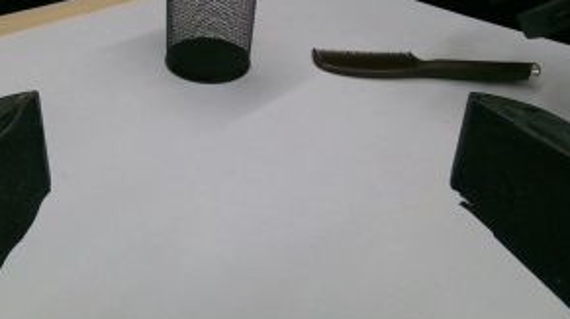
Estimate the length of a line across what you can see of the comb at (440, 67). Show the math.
Real size: about 22.6 cm
Endpoints: (313, 62), (538, 72)
Size in pixels = sqrt((538 - 313)^2 + (72 - 62)^2) = 225 px
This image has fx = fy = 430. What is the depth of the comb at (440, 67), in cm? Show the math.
Depth = focal length * real size / size in pixels = 430 * 22.6 / 225 = 43.2 cm
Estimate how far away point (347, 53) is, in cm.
43.6
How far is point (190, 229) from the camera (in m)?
0.252
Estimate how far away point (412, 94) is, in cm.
39.7
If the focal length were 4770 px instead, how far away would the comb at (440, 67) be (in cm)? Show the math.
Depth = focal length * real size / size in pixels = 4770 * 22.6 / 225 = 479.1 cm
